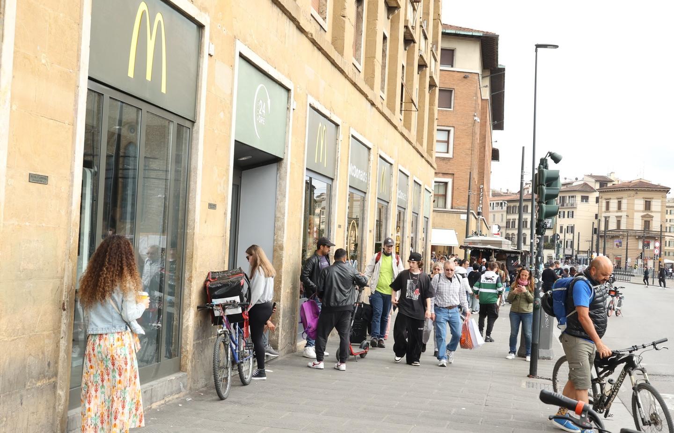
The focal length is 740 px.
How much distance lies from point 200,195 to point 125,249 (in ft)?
9.81

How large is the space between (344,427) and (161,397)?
6.49ft

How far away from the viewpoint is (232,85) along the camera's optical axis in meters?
9.34

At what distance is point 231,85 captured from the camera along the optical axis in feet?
30.6

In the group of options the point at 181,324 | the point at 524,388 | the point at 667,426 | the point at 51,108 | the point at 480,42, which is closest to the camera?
the point at 51,108

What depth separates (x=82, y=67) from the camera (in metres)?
6.01

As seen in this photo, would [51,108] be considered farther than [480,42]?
No

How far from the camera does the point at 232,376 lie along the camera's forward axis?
9727 millimetres

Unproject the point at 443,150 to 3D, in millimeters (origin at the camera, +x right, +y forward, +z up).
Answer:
(7397, 51500, 4601)

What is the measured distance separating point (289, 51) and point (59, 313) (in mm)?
6786

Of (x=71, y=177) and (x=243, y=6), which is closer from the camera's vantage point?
(x=71, y=177)

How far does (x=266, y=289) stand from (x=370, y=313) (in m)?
4.45

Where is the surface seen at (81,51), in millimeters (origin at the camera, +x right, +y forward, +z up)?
(-2059, 5969, 1325)

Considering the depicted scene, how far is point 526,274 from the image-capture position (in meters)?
13.6

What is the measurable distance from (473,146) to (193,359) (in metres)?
45.2

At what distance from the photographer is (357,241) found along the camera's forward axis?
18.1m

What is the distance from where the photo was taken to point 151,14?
7.33 m

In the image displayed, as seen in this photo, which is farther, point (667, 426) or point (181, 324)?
point (181, 324)

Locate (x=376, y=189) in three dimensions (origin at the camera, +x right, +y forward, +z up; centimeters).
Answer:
(100, 1900, 69)

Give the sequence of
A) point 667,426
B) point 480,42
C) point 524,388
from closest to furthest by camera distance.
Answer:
point 667,426 < point 524,388 < point 480,42

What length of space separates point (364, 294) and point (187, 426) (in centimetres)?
1166

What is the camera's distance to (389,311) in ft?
46.9

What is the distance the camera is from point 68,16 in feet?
19.1
